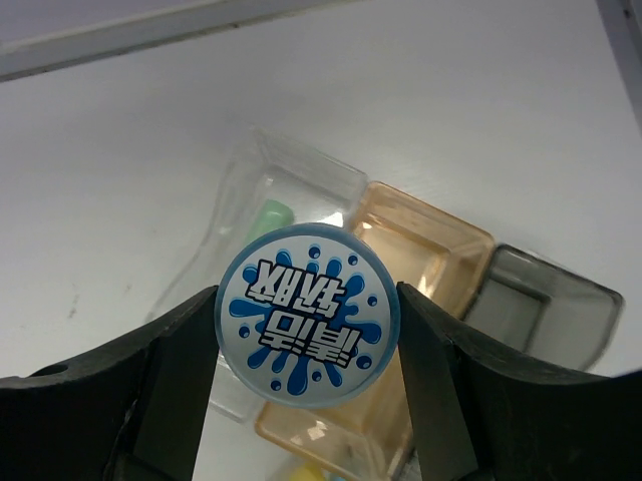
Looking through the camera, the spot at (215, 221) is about 29.7 cm away.
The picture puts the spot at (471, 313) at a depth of 28.8 cm.
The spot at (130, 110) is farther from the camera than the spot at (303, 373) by 17.5 cm.
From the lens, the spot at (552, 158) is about 30.4 cm away.
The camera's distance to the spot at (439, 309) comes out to 11.6 cm.
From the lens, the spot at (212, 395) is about 28.1 cm away.
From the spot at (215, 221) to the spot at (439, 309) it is 21.7 cm.
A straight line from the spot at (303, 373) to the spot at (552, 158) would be 27.4 cm long.
